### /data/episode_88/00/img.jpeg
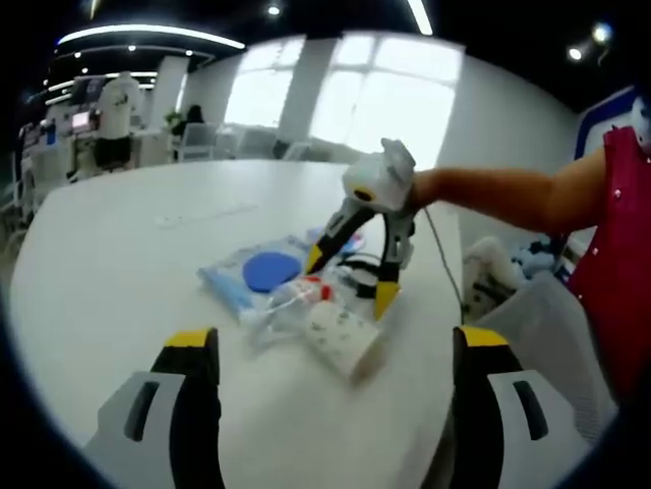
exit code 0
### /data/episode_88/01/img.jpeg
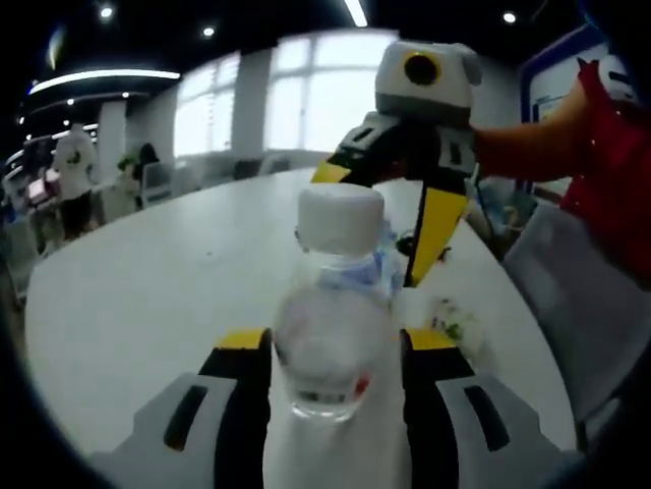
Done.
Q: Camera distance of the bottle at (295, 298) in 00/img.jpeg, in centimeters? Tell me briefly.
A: The bottle at (295, 298) in 00/img.jpeg sits 24 centimetres from the camera.
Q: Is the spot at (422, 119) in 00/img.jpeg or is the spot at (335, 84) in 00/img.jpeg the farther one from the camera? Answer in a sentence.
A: Between the spot at (422, 119) in 00/img.jpeg and the spot at (335, 84) in 00/img.jpeg, the object deeper in the scene is the spot at (335, 84) in 00/img.jpeg.
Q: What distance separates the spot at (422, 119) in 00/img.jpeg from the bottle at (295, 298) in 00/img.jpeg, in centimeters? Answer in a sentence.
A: Measured point to point, the spot at (422, 119) in 00/img.jpeg and the bottle at (295, 298) in 00/img.jpeg are 256 centimetres apart.
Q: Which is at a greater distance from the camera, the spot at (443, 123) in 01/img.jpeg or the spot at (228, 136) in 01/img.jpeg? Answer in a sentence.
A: Between the spot at (443, 123) in 01/img.jpeg and the spot at (228, 136) in 01/img.jpeg, the object deeper in the scene is the spot at (228, 136) in 01/img.jpeg.
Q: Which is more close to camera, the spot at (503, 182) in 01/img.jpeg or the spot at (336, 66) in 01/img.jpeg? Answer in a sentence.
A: Out of the spot at (503, 182) in 01/img.jpeg and the spot at (336, 66) in 01/img.jpeg, closest to the camera is the spot at (503, 182) in 01/img.jpeg.
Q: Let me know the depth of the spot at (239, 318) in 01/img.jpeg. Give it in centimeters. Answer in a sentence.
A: The camera is separated from the spot at (239, 318) in 01/img.jpeg by 23 centimetres.
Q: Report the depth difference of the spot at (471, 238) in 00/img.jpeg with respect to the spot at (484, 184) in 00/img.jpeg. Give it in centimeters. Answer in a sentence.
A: Compared with the spot at (484, 184) in 00/img.jpeg, the spot at (471, 238) in 00/img.jpeg is farther from the lens by 183 centimetres.
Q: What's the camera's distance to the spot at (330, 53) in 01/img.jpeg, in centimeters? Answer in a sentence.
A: From the lens, the spot at (330, 53) in 01/img.jpeg is about 205 centimetres away.
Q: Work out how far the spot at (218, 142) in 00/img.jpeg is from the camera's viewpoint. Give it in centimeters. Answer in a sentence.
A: The spot at (218, 142) in 00/img.jpeg appears at a camera distance of 235 centimetres.
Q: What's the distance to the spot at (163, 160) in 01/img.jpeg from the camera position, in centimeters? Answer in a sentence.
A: The picture puts the spot at (163, 160) in 01/img.jpeg at a depth of 334 centimetres.
